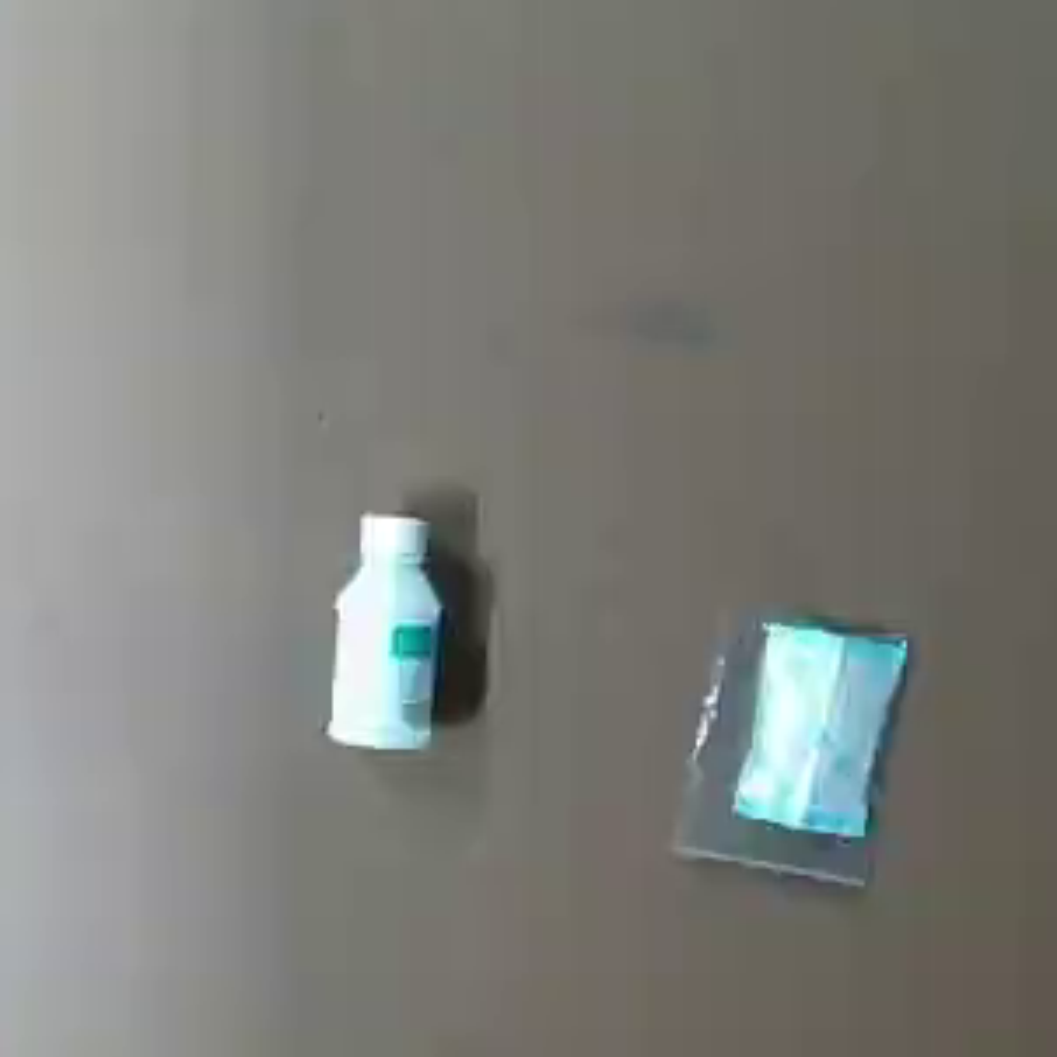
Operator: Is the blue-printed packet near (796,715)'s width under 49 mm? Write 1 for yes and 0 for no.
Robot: 0
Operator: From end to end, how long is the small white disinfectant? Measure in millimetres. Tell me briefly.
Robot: Around 101 mm, longest side.
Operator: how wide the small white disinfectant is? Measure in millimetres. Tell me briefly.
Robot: About 44 mm across.
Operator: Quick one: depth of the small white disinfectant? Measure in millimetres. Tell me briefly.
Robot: The camera is 585 mm from the small white disinfectant.
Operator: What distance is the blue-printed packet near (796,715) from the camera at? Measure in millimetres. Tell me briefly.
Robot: Depth: 618 mm.
